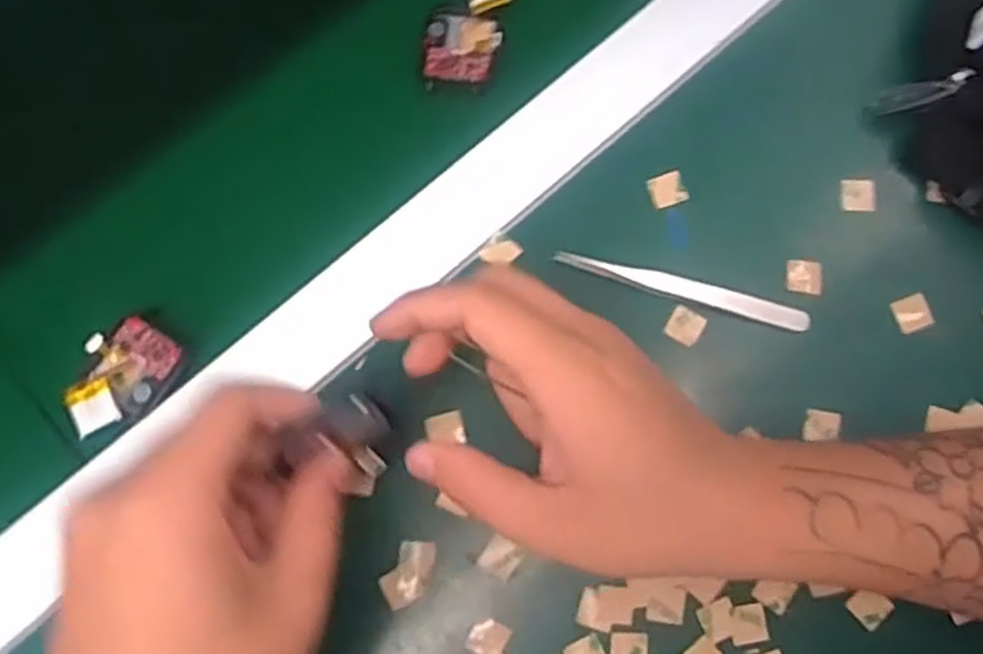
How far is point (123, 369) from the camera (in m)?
0.358
